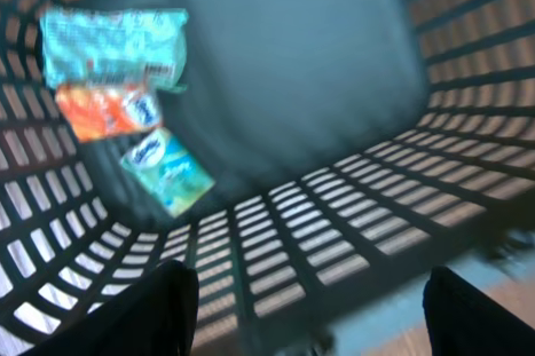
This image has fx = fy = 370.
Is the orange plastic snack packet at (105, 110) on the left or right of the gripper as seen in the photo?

left

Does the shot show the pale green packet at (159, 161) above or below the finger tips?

above

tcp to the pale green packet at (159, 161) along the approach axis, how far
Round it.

23 cm

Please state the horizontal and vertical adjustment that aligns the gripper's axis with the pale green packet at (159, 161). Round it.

left: 14 cm and down: 9 cm

